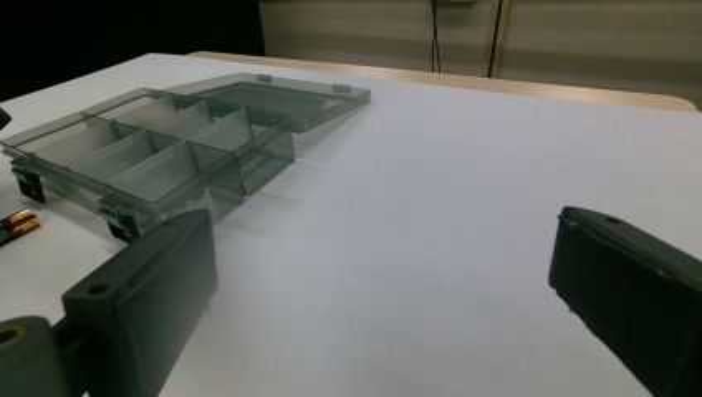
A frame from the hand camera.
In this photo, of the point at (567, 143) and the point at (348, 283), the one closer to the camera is the point at (348, 283).
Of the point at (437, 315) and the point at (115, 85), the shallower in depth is the point at (437, 315).
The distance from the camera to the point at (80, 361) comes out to 2.3 inches.
